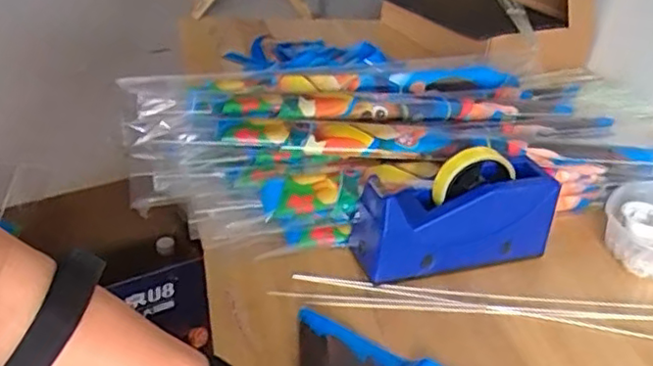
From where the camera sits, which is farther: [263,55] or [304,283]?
[263,55]

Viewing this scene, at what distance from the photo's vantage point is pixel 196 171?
0.689m

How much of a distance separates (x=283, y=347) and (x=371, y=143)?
258 mm

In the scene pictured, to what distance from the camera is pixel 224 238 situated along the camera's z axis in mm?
662

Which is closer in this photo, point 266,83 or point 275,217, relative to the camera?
point 275,217

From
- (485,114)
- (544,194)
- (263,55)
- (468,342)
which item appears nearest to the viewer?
(468,342)

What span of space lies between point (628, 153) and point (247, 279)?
463 millimetres

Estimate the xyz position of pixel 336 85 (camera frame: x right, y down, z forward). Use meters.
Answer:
(0.014, -0.135, 0.878)

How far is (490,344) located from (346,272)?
0.512 ft

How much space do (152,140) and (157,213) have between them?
46.5 cm

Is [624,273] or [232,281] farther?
[624,273]

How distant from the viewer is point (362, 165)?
70.9cm

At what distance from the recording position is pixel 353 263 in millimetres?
652

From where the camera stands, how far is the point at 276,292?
0.614 metres

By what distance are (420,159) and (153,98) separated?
1.114 ft

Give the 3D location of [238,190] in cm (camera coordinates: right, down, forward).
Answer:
(-9.4, 0.8, 67.9)

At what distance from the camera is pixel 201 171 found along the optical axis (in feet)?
2.257

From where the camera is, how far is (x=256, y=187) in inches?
26.69

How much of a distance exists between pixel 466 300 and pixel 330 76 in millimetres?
400

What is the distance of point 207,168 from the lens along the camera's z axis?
0.688m

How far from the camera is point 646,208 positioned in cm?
70.7

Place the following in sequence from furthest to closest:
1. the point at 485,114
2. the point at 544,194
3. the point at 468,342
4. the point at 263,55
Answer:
1. the point at 263,55
2. the point at 485,114
3. the point at 544,194
4. the point at 468,342

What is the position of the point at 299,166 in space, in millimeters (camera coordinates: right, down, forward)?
(-30, -18, 702)
